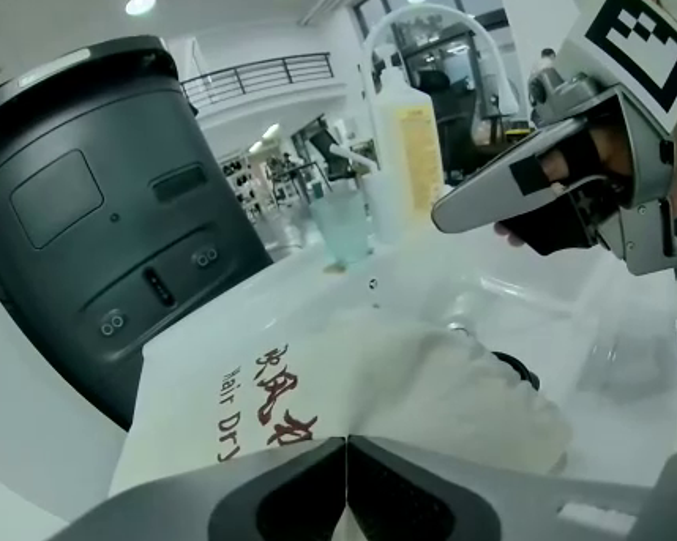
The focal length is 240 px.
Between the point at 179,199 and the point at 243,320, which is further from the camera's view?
the point at 179,199

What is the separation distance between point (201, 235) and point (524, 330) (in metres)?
0.655

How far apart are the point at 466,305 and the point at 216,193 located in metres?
0.572

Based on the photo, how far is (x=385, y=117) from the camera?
0.340 metres

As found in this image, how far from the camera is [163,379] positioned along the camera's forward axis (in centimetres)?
23.8

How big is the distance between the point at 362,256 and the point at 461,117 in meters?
1.716

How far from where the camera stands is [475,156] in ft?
5.099

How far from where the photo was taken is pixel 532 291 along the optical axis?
0.393m

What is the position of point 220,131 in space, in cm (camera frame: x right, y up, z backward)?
(-260.1, 317.6, -487.3)

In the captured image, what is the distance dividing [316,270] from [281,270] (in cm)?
5.8

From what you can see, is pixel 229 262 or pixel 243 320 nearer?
pixel 243 320

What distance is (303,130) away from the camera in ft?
17.867

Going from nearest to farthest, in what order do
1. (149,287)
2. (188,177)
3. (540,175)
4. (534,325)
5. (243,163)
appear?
1. (540,175)
2. (534,325)
3. (149,287)
4. (188,177)
5. (243,163)

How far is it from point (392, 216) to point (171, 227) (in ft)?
1.368

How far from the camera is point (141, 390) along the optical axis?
0.218 metres

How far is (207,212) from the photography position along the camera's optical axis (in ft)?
1.595

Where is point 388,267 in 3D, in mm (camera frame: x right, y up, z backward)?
(81, 6, -382)

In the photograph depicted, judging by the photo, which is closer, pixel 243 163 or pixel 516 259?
pixel 516 259

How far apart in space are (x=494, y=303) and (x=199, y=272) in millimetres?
603

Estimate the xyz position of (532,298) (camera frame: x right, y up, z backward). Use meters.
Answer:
(0.378, -0.041, -0.386)

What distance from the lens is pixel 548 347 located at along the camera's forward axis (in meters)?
0.304

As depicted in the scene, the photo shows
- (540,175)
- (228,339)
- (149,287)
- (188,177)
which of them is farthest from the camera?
(188,177)

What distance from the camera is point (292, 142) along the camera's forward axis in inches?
219.86
